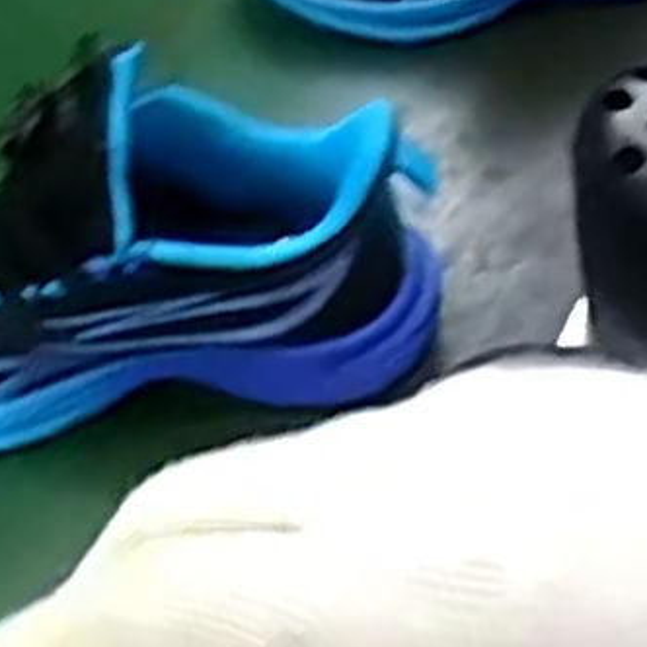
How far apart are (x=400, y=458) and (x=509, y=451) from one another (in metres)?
0.015

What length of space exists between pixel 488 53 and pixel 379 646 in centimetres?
57.3

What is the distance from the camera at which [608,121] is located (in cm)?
44.9

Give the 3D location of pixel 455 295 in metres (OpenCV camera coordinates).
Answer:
(0.055, -0.012, 0.598)

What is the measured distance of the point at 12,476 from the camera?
57.9cm

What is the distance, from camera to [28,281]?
0.509 m

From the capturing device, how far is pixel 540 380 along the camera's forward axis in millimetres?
214

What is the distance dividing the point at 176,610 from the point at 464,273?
0.429 m

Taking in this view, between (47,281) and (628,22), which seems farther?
(628,22)

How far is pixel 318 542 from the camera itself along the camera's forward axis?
0.186 metres

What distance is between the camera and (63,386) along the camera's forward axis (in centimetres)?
55.5

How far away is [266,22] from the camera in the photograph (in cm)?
70.6

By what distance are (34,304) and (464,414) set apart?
12.73 inches

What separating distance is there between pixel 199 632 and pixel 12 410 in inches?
15.32

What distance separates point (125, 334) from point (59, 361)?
30 mm

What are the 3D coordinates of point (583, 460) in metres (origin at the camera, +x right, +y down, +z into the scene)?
(0.036, 0.019, 0.197)

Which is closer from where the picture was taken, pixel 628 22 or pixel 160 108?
pixel 160 108

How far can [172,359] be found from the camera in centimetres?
54.6

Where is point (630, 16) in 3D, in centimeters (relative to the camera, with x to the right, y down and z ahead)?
(15.4, -15.5, 70.4)

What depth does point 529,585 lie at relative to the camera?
0.172m
